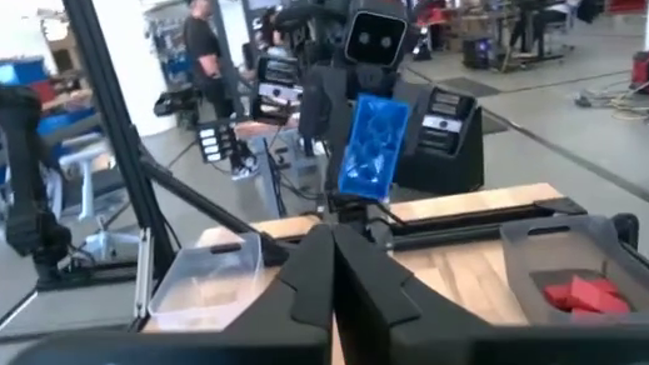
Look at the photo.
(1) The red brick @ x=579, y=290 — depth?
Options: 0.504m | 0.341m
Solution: 0.504m
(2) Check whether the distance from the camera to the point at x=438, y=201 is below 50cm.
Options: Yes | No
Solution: No
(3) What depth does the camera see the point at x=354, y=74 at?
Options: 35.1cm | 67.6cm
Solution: 35.1cm
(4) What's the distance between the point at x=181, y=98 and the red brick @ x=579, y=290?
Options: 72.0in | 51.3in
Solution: 72.0in
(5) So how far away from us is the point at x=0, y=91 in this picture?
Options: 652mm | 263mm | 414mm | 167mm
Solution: 652mm
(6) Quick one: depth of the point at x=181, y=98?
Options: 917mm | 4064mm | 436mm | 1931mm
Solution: 1931mm
